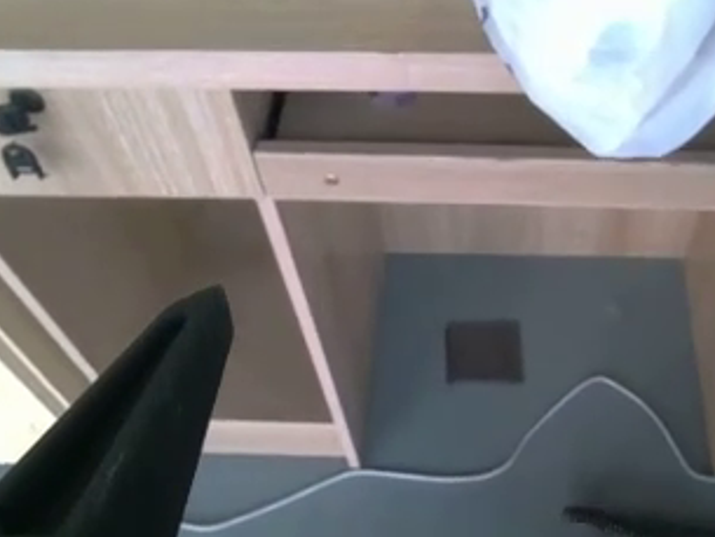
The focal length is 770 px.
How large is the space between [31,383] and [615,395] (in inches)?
31.20

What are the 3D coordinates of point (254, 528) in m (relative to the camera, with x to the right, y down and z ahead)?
(-0.142, 0.365, 1.103)

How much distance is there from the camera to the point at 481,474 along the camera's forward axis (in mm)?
1110

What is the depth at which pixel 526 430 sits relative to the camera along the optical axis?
114.1cm

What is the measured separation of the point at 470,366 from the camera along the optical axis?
1218mm

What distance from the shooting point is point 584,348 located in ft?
3.98

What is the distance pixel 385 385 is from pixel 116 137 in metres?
0.68

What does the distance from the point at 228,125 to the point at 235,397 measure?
1.856 feet

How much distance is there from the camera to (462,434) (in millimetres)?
1151

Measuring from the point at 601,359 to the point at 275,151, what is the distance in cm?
75.4

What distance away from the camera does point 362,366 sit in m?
1.14

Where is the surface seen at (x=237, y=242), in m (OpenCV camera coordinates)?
(-0.179, -0.035, 1.259)

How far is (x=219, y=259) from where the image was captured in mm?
1243

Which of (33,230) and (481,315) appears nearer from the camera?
(33,230)

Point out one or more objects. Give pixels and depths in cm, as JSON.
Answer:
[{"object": "bag", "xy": [608, 10], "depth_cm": 39.8}]

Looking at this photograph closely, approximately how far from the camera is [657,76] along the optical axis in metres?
0.42

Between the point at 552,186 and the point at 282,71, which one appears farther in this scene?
the point at 552,186

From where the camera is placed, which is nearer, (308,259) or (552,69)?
(552,69)
